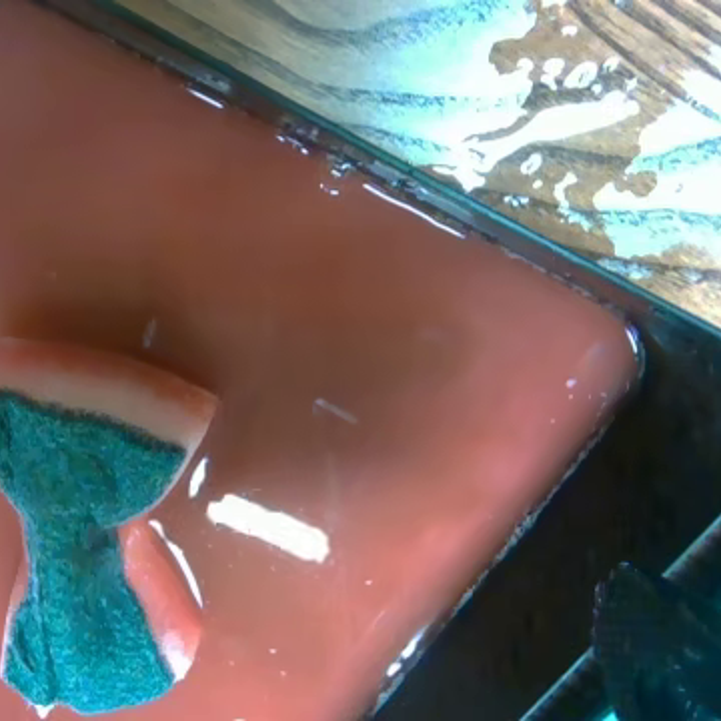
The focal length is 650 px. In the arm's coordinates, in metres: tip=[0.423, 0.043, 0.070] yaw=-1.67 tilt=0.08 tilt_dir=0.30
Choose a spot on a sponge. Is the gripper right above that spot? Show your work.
Sponge: at (87, 421)
Where the gripper would land: (290, 388)
Gap right in the picture ≈ -0.043 m
Gap up in the picture ≈ 0.002 m
Picture right, in the arm's axes = (cos(yaw), sin(yaw)) = (cos(-1.67), sin(-1.67)) = (-0.099, -0.995)
Picture up, in the arm's axes = (-sin(yaw), cos(yaw)) = (0.995, -0.099)
Move = gap right × picture right + gap up × picture up = -0.043 × (-0.099, -0.995) + 0.002 × (0.995, -0.099) = (0.006, 0.043) m
Target = tip + move = (0.423, 0.043) + (0.006, 0.043) = (0.429, 0.086) m
Length of the move = √(0.006² + 0.043²) = 0.043 m
Lined up (within 0.02 m)? 0.043 ≥ 0.02, so no
